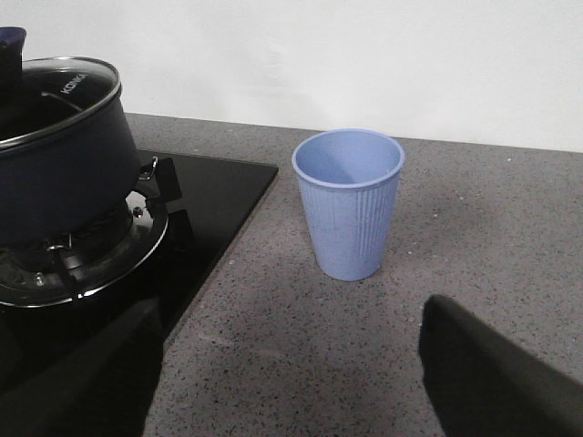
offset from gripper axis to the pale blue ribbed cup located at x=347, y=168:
0.047 m right; 0.029 m down
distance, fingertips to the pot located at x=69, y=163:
0.272 m
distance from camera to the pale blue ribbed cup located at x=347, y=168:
0.373 m
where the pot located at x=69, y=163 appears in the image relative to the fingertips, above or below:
above
